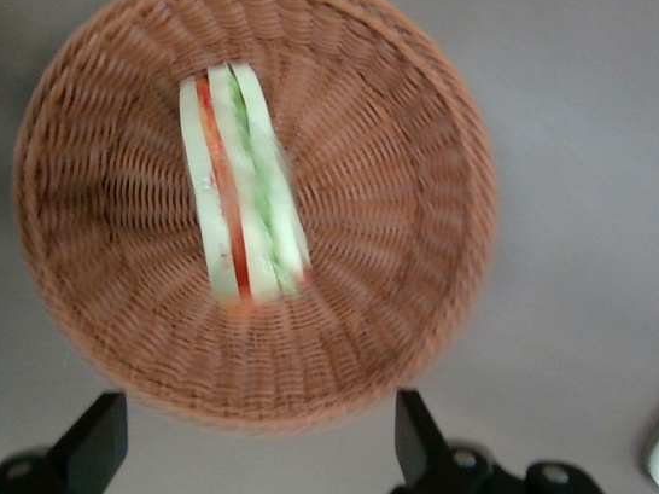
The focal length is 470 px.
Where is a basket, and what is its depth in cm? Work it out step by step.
Position in the image: (419, 278)
Edge pixels: (30, 266), (480, 122)
Size in the image = √((480 - 30)² + (266 - 122)²) = 472 px
True size ≈ 28.7 cm
Distance = focal length × true size / size in the image = 470 × 28.7 / 472 = 28.6 cm
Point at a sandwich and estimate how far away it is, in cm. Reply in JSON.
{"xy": [240, 198], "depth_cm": 22.6}
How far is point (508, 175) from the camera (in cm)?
32.8
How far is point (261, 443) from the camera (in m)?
0.368
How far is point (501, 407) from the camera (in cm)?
36.3
